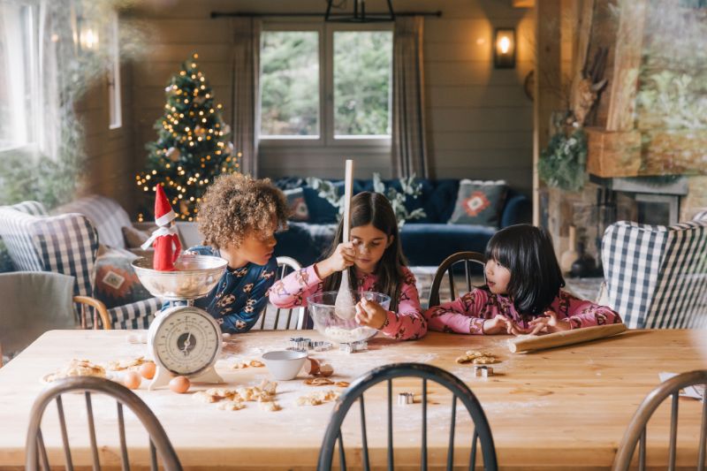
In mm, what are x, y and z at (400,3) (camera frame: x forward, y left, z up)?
(6875, -399, 1953)

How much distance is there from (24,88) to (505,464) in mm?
4009

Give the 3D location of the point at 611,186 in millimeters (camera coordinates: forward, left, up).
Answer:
(5004, -1587, 304)

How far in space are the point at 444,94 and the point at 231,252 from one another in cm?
518

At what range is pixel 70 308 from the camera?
9.71 feet

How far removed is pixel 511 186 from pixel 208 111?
274 centimetres

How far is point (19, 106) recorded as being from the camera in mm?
4500

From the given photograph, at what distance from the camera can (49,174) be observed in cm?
482

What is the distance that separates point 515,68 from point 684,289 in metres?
4.31

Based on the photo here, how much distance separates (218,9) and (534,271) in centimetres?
545

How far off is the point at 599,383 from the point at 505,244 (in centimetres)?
55

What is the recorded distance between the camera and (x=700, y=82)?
4.48m

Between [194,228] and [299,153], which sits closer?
[194,228]

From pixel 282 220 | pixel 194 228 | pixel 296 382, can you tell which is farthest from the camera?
pixel 194 228

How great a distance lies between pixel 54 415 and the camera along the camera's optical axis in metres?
1.44

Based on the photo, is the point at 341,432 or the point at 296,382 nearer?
the point at 341,432

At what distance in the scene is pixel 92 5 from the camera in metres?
5.65

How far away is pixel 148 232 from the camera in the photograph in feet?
17.7

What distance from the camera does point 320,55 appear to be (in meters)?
6.93

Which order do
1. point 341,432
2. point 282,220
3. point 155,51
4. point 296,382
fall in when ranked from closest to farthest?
point 341,432, point 296,382, point 282,220, point 155,51

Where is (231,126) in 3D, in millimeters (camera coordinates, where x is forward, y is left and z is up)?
(6840, 1027, 912)

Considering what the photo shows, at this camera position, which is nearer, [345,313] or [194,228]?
[345,313]

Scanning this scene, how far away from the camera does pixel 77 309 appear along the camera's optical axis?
11.3 ft
